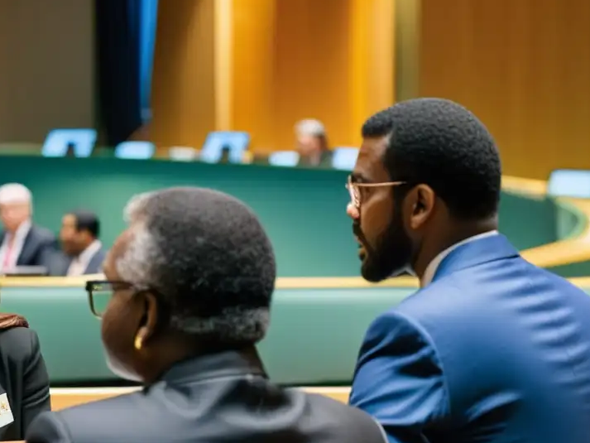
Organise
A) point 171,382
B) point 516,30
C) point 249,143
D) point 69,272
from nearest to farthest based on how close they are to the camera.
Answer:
point 171,382 < point 69,272 < point 516,30 < point 249,143

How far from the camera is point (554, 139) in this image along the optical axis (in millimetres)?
12276

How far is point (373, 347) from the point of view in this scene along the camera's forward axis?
65.9 inches

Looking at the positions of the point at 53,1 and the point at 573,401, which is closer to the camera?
the point at 573,401

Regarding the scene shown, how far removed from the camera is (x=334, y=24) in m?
15.6

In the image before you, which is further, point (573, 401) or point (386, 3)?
point (386, 3)

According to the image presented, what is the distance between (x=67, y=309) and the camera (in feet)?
11.6

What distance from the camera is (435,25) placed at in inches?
479

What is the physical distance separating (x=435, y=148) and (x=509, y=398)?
0.39m

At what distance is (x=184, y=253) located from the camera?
4.48 ft

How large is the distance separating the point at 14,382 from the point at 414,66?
991 centimetres

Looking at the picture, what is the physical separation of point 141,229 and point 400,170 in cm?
54

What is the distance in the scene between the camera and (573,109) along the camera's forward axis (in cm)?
1225

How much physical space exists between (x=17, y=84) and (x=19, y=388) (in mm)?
13363

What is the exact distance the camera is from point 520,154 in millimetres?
12306

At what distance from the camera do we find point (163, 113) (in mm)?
16798

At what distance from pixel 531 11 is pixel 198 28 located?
5.04 meters

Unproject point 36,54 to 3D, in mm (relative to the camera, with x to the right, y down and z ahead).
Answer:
(-3261, -2110, 15656)

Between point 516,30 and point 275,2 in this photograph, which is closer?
point 516,30

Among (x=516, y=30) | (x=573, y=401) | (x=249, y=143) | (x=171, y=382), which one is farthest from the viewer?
(x=249, y=143)

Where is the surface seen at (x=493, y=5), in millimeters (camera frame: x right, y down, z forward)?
(1969, -2141, 12135)

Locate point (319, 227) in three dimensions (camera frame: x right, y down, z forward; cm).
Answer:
(18, 4, 875)

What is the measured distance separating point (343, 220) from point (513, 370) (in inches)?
281
